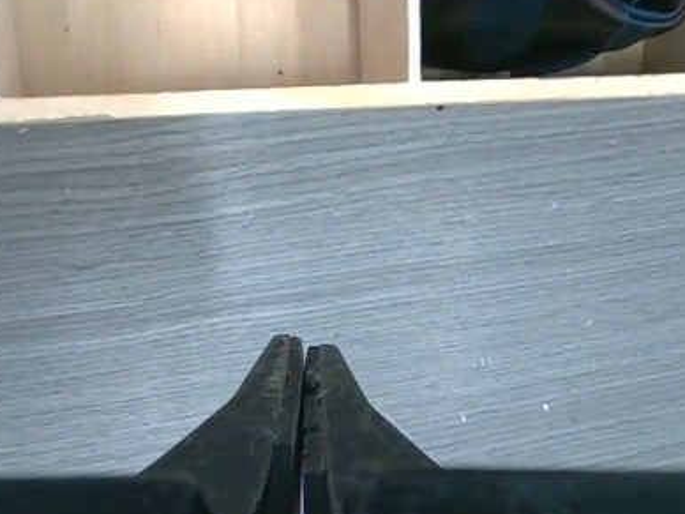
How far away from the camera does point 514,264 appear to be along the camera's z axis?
281 mm

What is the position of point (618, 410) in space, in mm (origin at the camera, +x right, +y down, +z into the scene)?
(109, 61, 306)

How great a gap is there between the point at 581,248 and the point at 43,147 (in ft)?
0.63

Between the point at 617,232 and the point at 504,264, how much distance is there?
47 millimetres

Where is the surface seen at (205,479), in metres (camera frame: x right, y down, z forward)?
(-0.014, 0.023, 0.079)

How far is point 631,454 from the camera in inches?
12.26

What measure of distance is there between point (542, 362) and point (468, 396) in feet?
0.10

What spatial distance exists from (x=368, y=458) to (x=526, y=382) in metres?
0.22

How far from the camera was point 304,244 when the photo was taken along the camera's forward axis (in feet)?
0.84

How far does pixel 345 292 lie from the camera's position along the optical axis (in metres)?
0.27

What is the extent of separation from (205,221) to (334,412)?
0.15 m

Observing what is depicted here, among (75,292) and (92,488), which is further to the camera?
(75,292)

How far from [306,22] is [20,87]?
0.290 feet

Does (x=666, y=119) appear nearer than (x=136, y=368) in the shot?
No

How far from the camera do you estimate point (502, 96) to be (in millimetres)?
214

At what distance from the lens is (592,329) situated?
0.970ft

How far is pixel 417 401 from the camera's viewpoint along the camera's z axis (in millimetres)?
280

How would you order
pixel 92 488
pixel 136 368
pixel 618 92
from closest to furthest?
1. pixel 92 488
2. pixel 618 92
3. pixel 136 368

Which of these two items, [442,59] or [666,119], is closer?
[442,59]

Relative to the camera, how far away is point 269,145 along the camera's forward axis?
248 millimetres

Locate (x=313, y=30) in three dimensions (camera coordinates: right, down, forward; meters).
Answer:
(-0.009, -0.071, 0.241)

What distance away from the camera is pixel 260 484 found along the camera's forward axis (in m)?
0.08

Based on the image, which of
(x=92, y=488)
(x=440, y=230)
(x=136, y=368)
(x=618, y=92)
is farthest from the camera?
(x=440, y=230)
